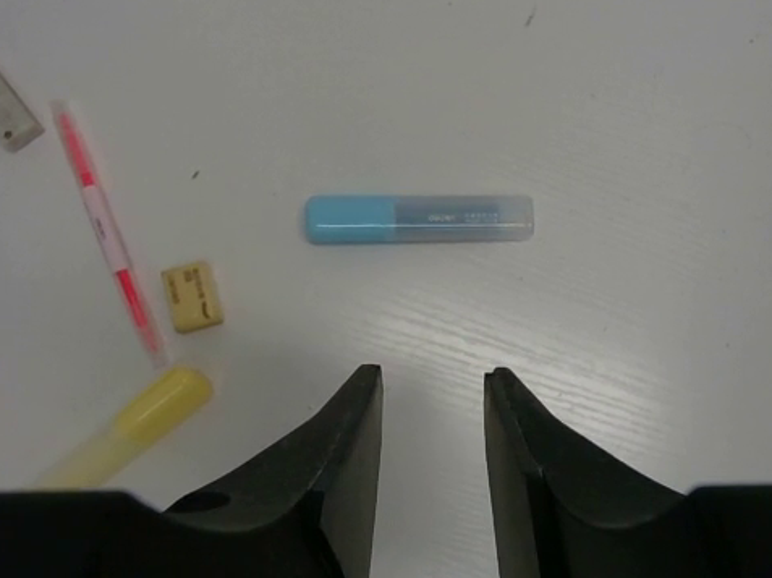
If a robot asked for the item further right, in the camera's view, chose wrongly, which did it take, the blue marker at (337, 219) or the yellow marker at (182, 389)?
the yellow marker

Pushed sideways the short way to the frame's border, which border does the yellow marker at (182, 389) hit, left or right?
left

